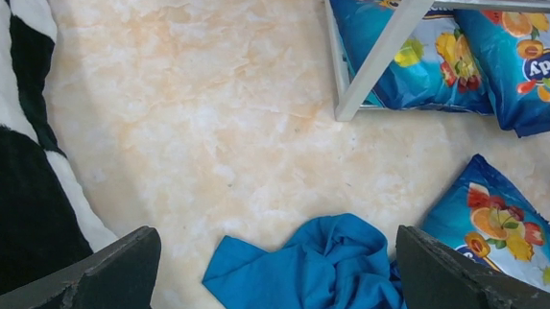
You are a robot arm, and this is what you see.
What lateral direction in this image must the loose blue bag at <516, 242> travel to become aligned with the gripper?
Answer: Left
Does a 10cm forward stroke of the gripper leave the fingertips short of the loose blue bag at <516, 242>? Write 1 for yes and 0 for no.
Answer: 1
